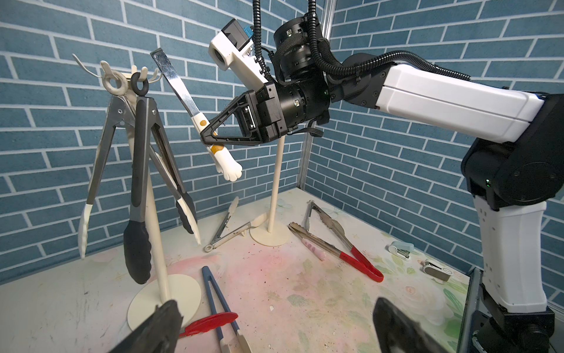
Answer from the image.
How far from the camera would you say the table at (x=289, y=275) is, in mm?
Estimated at 526mm.
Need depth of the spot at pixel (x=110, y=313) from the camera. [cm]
About 39.2cm from the camera.
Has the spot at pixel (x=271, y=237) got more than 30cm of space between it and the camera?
Yes
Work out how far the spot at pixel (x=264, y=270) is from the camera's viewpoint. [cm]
Approximately 53.1cm.
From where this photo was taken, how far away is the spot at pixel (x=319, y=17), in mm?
About 792mm.
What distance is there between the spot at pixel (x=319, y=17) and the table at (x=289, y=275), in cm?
They're about 91.3cm apart.
